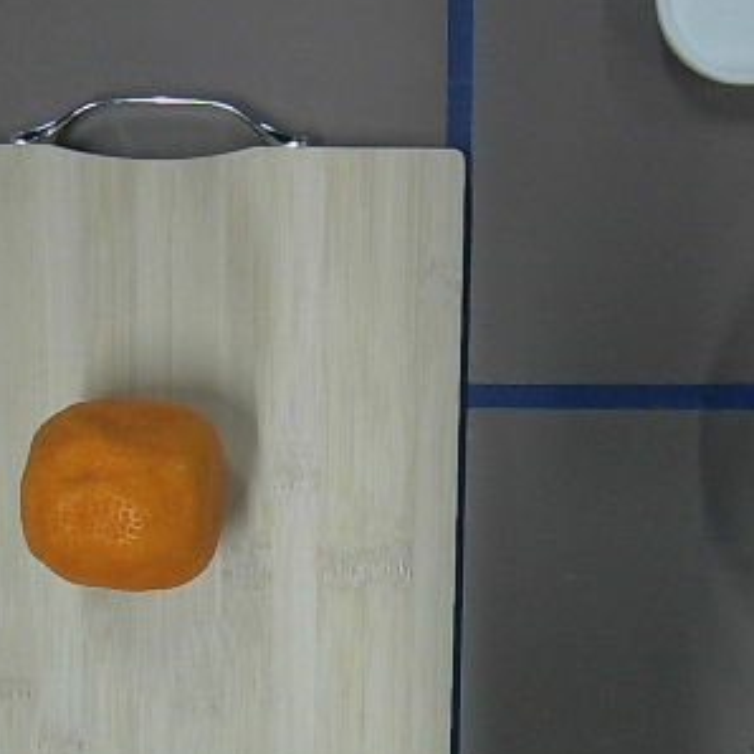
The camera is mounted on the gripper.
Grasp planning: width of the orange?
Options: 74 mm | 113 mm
74 mm
